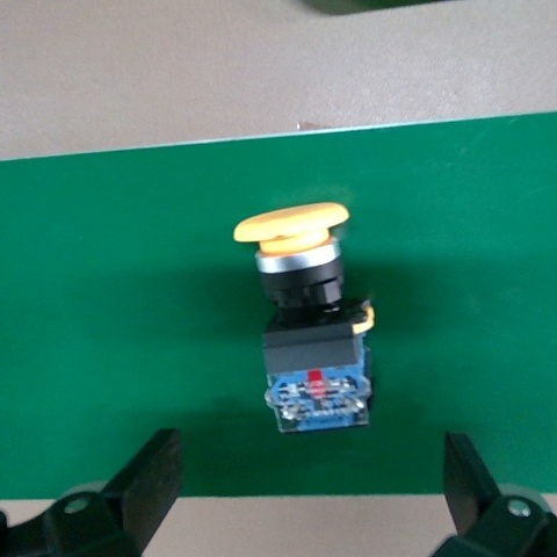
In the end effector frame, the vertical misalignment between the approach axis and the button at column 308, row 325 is 0.047 meters up.
